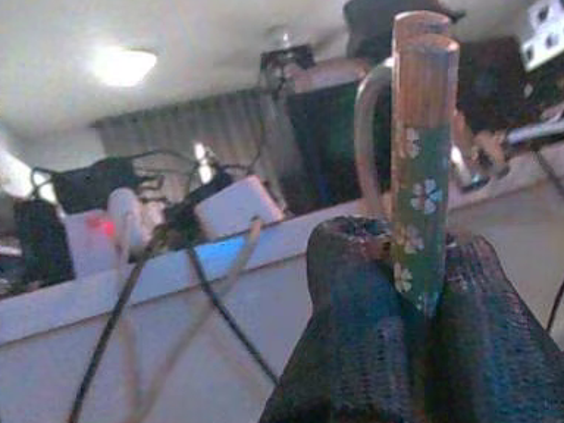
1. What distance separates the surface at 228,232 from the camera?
About 552 millimeters.
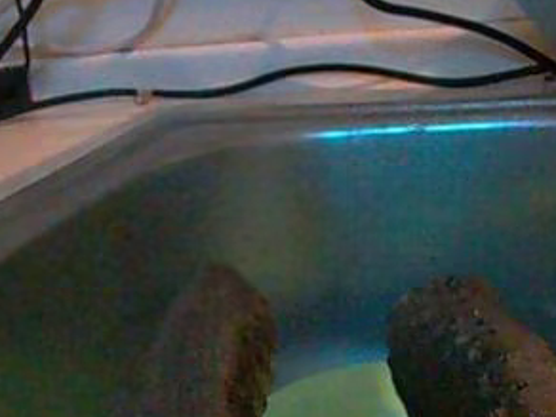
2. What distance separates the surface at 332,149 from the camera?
About 451 millimeters.
